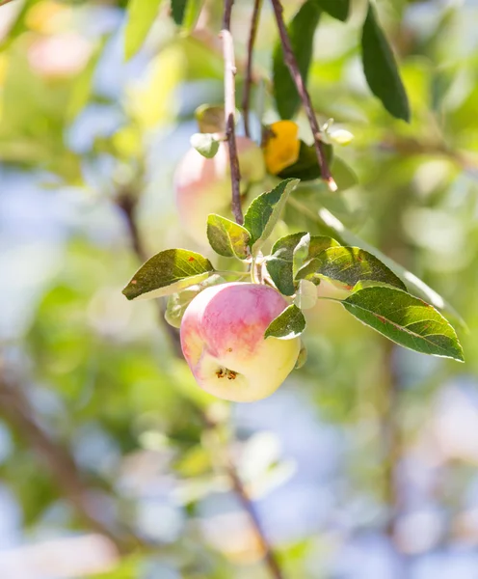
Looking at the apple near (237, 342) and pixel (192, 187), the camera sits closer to the apple near (237, 342).
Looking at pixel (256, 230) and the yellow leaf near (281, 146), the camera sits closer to pixel (256, 230).
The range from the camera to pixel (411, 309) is 67.0 cm.
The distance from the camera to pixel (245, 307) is 69.1 cm.
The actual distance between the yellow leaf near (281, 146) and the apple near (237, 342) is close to 16.7 cm.
